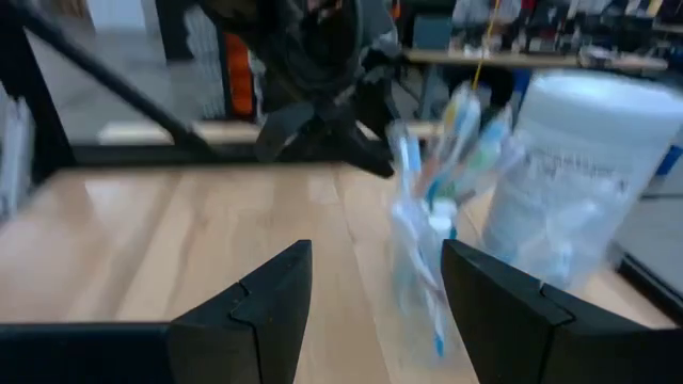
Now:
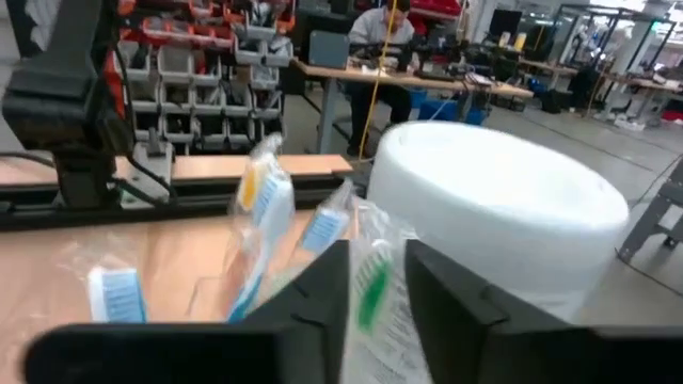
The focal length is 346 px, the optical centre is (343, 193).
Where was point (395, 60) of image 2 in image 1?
[499, 40]
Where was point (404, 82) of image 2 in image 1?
[509, 62]
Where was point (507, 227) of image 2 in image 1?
[605, 112]
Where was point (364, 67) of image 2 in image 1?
[466, 49]
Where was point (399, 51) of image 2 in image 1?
[504, 30]
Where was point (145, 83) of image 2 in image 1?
hidden
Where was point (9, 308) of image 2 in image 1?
[272, 205]
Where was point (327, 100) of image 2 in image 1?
[426, 86]
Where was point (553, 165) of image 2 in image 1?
[641, 91]
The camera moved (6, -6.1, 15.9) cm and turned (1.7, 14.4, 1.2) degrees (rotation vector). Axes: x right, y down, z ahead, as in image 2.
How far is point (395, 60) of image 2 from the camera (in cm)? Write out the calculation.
Match in image 1: (499, 40)
Lens distortion: small
Without the rotation = (499, 40) rotated by (-1.7, -14.4, -1.2) degrees = (399, 61)
Parallax in x = 399 − 395 = 4 px, too small to triangulate
Estimated depth ≈ 232.3 cm
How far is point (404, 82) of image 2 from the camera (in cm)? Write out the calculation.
Match in image 1: (509, 62)
Lens distortion: small
Without the rotation = (509, 62) rotated by (-1.7, -14.4, -1.2) degrees = (408, 81)
Parallax in x = 408 − 404 = 4 px, too small to triangulate
Estimated depth ≈ 214.0 cm
